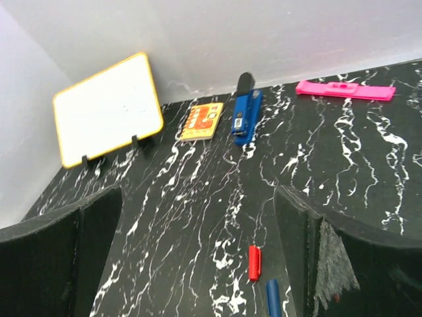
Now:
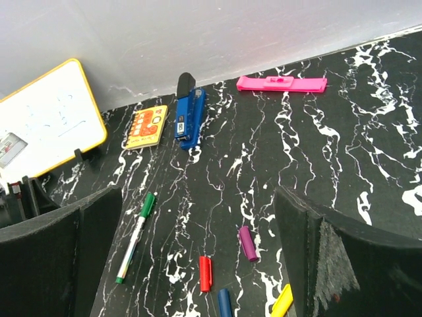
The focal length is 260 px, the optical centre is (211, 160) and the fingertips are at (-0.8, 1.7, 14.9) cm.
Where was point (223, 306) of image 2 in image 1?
[271, 296]
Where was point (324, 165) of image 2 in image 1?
[388, 171]
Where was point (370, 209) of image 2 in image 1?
out of view
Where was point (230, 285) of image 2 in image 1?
[279, 277]
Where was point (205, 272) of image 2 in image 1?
[254, 262]
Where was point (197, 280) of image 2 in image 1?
[245, 268]
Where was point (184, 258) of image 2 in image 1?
[232, 246]
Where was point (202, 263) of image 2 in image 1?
[251, 252]
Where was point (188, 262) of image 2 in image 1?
[237, 250]
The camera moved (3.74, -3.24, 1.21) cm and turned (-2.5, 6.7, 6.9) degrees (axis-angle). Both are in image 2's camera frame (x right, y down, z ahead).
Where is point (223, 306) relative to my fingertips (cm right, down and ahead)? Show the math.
Match in image 1: (271, 296)
Lens distortion: small
Without the rotation = (271, 296) rotated by (2.5, -6.7, -6.9) degrees = (253, 273)
Shift in y = 273 - 306 = -33 px
Pixels from centre = 273 - 160 = 113 px
Depth = (focal length * move down - pixels from centre * move ahead) / shift = (260 * (-3.24) - 113 * 1.21) / (-33) = (-842.4 - 136.73) / (-33) = -979.13 / (-33) = 29.7 cm
Right of the camera = (x - centre x) * depth / focal length = (223 - 211) * 29.7 / 260 = 1.4 cm
Down from the camera = (y - centre y) * depth / focal length = (306 - 160) * 29.7 / 260 = 16.7 cm
From the fingertips = (right, down, depth) - fingertips = (1.4, 16.7, 29.7) - (-0.8, 1.7, 14.9) = (2.2, 15.0, 14.8) cm
Is that point where the fingertips would close? no
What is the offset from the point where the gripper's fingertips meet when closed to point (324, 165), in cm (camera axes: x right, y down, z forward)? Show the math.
Match in image 1: (388, 171)
Lens distortion: small
Without the rotation = (388, 171) rotated by (2.5, -6.7, -6.9) degrees = (346, 141)
Shift in y = 141 - 165 = -24 px
Pixels from centre = 141 - 160 = -19 px
Depth = (focal length * move down - pixels from centre * move ahead) / shift = (260 * (-3.24) - (-19) * 1.21) / (-24) = (-842.4 - (-22.99)) / (-24) = -819.41 / (-24) = 34.1 cm
Right of the camera = (x - centre x) * depth / focal length = (324 - 211) * 34.1 / 260 = 14.8 cm
Down from the camera = (y - centre y) * depth / focal length = (165 - 160) * 34.1 / 260 = 0.7 cm
From the fingertips = (right, down, depth) - fingertips = (14.8, 0.7, 34.1) - (-0.8, 1.7, 14.9) = (15.6, -1.0, 19.2) cm
Is that point where the fingertips would close? no
